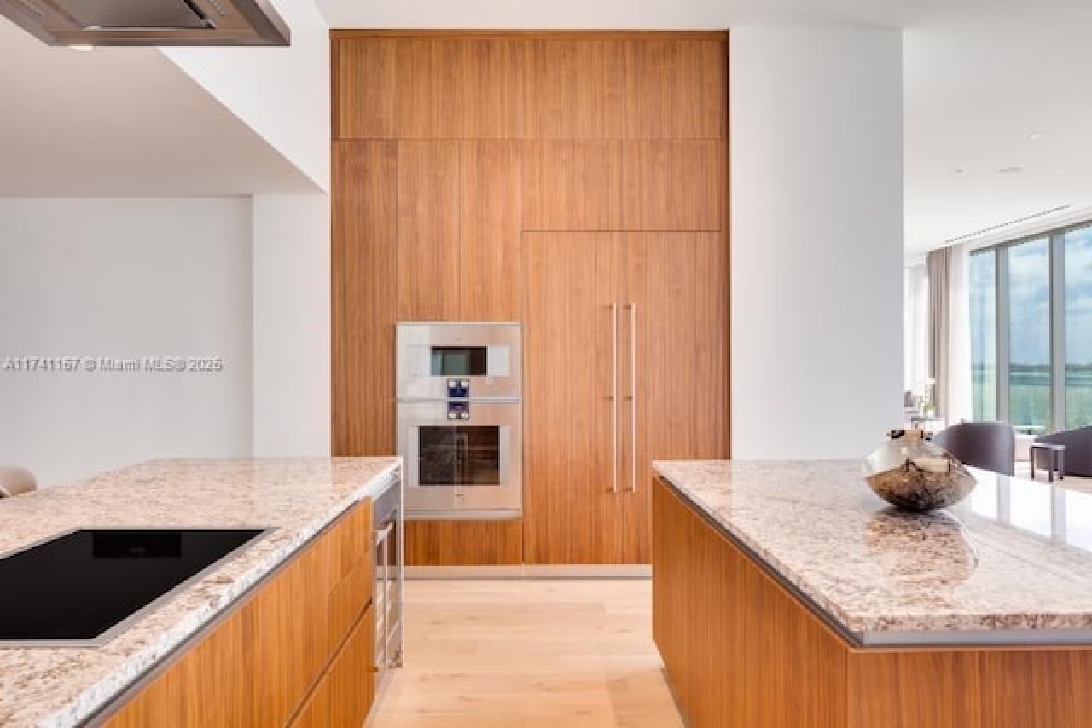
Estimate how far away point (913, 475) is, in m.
1.76
